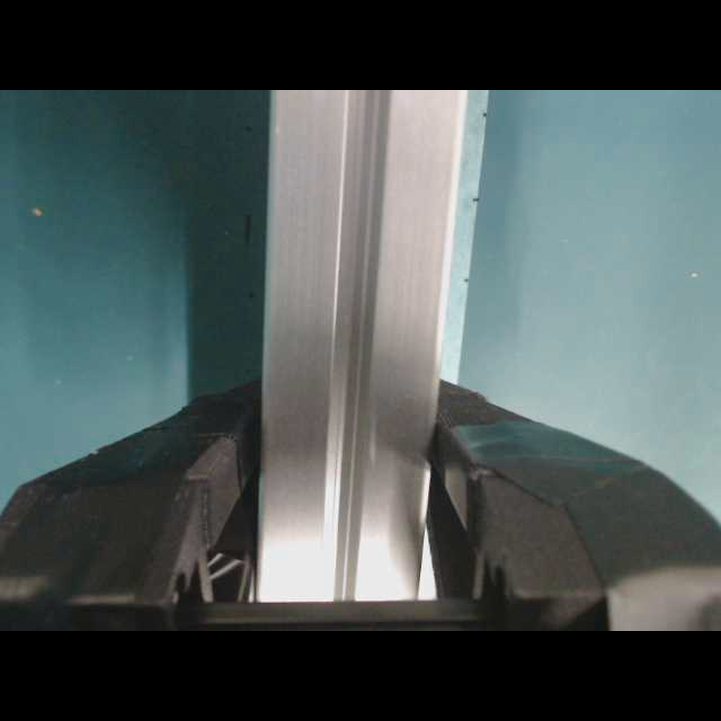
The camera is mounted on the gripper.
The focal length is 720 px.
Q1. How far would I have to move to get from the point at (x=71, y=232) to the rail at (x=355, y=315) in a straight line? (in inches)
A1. 3.0 inches.

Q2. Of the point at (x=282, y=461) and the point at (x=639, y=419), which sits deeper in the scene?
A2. The point at (x=639, y=419).

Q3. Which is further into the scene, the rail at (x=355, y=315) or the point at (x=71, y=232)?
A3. The point at (x=71, y=232).

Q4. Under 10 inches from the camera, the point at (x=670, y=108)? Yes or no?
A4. Yes.

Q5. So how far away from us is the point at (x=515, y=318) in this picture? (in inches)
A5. 6.5 inches.

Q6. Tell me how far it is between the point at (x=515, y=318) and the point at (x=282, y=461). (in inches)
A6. 2.9 inches.

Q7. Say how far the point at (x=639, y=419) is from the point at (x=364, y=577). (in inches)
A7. 3.4 inches.

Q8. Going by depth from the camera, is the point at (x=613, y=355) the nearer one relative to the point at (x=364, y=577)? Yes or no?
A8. No.

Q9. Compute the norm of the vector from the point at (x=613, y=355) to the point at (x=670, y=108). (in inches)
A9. 2.2 inches.

